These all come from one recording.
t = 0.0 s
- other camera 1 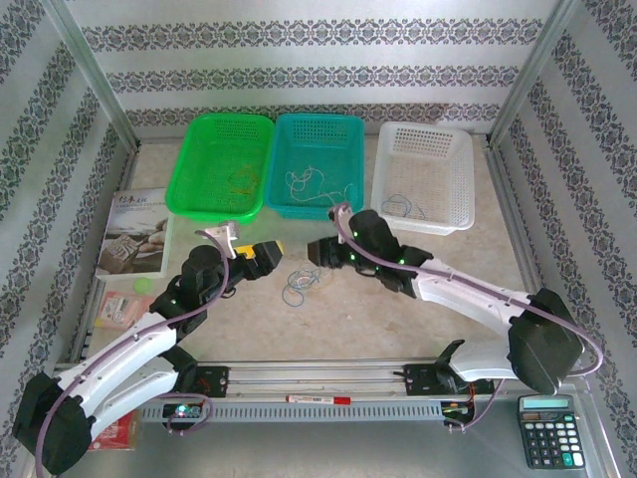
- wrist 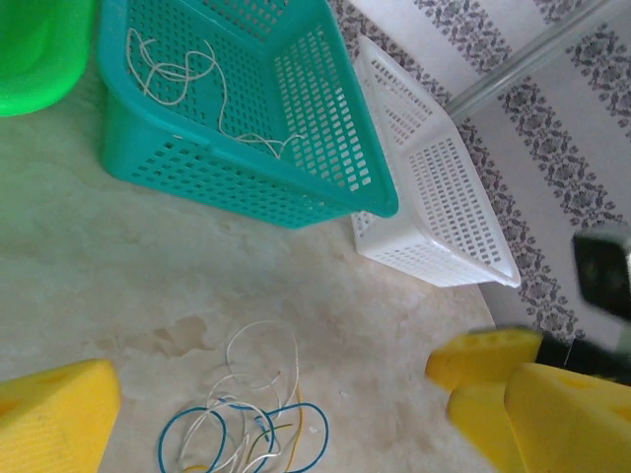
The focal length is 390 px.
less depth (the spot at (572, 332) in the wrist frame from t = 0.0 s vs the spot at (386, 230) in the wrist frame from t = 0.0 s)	The spot at (386, 230) in the wrist frame from t = 0.0 s.
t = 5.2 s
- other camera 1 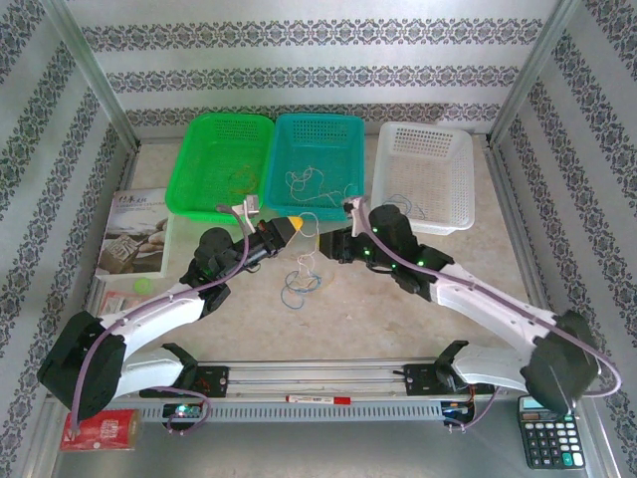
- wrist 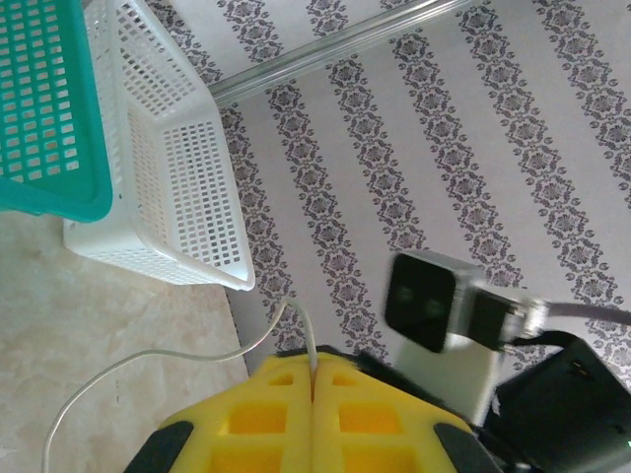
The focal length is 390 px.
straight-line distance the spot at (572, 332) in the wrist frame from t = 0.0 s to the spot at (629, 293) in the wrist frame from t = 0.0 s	59 centimeters.
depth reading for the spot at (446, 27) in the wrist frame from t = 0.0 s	67 centimeters.
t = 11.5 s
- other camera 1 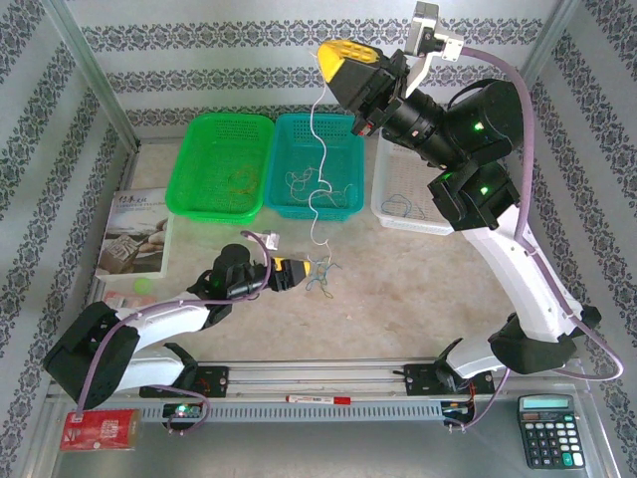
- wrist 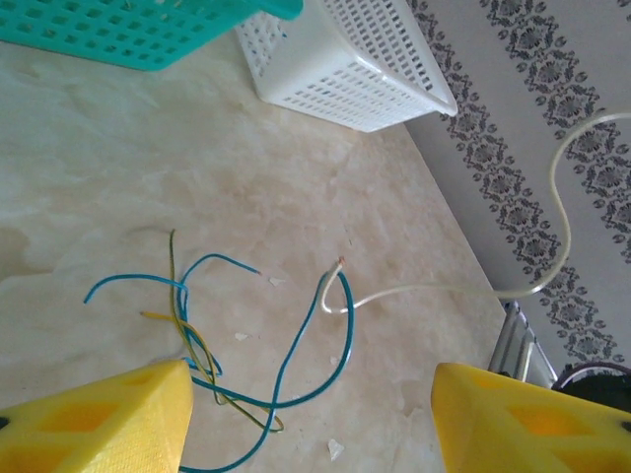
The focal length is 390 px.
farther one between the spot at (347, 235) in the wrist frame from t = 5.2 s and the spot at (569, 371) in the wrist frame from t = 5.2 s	The spot at (347, 235) in the wrist frame from t = 5.2 s.
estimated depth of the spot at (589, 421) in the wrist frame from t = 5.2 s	19 centimeters.
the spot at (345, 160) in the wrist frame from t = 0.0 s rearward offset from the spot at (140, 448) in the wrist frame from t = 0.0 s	18 centimeters.
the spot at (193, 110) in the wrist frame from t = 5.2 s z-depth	62 centimeters.
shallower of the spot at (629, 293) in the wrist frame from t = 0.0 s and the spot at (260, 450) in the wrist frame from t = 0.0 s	The spot at (629, 293) in the wrist frame from t = 0.0 s.
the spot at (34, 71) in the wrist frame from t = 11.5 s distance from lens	20 centimeters.
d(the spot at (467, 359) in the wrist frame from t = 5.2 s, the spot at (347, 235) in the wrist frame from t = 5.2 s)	57 centimeters.
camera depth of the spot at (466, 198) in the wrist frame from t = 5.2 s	71 centimeters.
